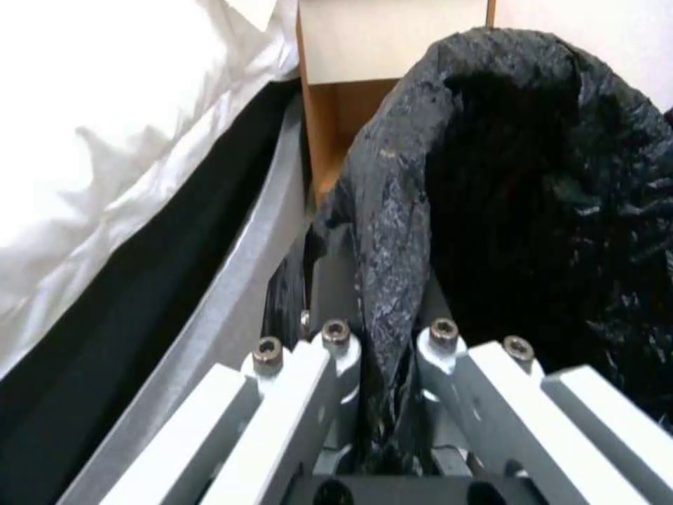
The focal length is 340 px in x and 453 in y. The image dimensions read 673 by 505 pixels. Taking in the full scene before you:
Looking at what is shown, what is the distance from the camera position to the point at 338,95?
105.5 cm

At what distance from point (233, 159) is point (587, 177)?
50.8 cm

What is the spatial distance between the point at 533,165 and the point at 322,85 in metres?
0.743

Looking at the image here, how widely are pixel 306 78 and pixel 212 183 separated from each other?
12.95 inches

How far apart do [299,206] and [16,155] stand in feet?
1.994

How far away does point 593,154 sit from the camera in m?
0.181

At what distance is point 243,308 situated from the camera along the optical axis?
0.510 meters

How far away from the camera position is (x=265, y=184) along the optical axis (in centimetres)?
68.0

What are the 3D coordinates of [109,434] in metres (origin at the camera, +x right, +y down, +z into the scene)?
(-0.242, 0.146, 0.365)

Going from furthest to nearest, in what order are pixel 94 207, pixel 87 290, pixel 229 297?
1. pixel 229 297
2. pixel 87 290
3. pixel 94 207

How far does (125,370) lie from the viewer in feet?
1.231

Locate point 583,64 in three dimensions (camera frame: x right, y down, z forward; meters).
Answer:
(0.120, -0.068, 0.164)

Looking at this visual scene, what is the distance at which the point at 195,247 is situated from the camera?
18.63 inches

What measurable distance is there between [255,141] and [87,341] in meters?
0.426

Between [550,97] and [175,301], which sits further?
[175,301]

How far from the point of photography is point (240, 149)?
0.610 m

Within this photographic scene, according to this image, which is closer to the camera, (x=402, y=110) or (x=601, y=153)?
(x=402, y=110)

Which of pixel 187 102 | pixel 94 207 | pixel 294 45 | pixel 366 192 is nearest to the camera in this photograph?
pixel 366 192

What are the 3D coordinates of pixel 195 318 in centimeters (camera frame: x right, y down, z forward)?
(-19.1, 6.7, 46.7)

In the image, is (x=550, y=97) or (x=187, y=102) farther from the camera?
(x=187, y=102)

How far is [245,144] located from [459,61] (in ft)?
1.770

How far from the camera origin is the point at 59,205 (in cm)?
24.5

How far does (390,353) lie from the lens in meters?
0.098
